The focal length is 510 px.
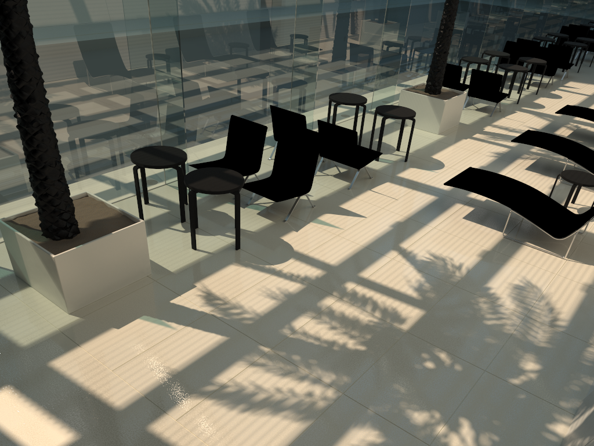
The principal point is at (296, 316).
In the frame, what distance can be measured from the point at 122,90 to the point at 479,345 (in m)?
5.14

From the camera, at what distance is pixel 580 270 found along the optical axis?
20.5 ft

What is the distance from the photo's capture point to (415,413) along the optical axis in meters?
4.20

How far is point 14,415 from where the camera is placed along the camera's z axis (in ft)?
12.8

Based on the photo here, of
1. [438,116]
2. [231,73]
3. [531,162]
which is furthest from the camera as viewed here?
[438,116]

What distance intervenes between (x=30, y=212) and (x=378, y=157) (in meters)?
5.67

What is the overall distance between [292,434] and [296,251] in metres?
2.78

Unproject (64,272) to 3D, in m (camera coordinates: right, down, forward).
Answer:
(-2.15, -0.41, 4.66)

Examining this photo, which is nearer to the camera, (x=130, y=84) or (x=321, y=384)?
(x=321, y=384)

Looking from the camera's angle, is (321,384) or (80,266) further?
(80,266)

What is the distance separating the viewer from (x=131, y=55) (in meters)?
6.12

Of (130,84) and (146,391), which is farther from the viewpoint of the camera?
(130,84)

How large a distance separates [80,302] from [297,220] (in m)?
3.03

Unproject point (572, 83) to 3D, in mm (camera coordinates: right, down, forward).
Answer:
(8084, -6847, 14822)

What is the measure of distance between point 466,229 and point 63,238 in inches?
198

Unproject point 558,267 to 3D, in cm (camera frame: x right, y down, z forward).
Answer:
(325, -62, 627)

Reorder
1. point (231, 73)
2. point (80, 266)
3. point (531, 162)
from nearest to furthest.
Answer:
point (80, 266) → point (231, 73) → point (531, 162)

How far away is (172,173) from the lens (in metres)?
7.18

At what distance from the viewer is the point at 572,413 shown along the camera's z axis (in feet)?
14.2

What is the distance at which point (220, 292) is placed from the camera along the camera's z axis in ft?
17.6

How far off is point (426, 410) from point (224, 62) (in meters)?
5.79

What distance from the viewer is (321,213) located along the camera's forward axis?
6.99 metres

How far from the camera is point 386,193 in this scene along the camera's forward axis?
7.70m
